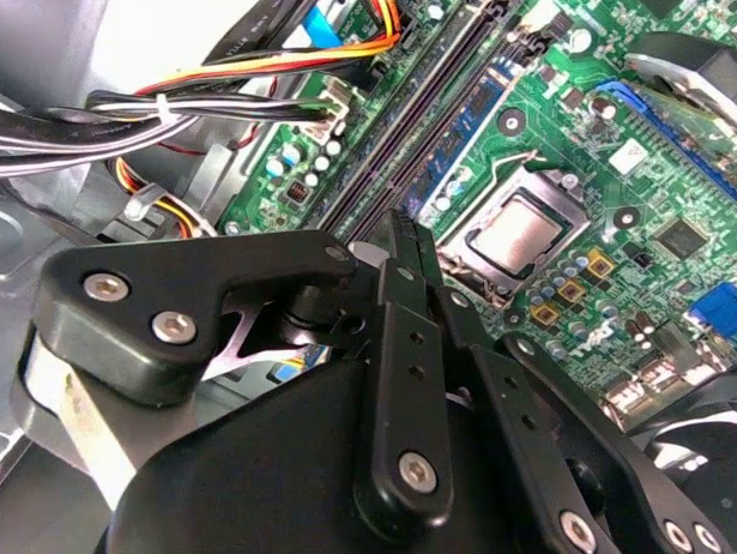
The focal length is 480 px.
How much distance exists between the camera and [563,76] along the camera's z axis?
0.624ft

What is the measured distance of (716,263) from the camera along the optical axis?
0.233 metres

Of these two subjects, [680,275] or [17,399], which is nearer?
[17,399]

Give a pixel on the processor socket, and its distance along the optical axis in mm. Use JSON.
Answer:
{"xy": [518, 234], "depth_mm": 224}

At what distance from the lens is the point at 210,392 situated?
0.991 ft

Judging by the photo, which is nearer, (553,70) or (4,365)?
(4,365)

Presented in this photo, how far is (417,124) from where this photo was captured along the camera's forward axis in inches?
7.85

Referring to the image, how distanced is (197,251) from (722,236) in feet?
0.796

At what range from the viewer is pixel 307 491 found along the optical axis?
0.209ft

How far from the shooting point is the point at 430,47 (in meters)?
0.180

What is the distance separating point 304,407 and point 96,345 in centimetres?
3.2

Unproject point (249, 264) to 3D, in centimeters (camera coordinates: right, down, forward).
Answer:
(-2.5, -0.3, 9.9)

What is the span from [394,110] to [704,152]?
0.118 metres

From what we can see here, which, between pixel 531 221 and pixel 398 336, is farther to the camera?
pixel 531 221

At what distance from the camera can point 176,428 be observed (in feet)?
0.238

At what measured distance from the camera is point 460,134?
20.4 centimetres

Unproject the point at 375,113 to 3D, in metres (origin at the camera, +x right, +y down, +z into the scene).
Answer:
(0.003, -0.068, 0.197)

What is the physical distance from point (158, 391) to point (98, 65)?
0.202 meters
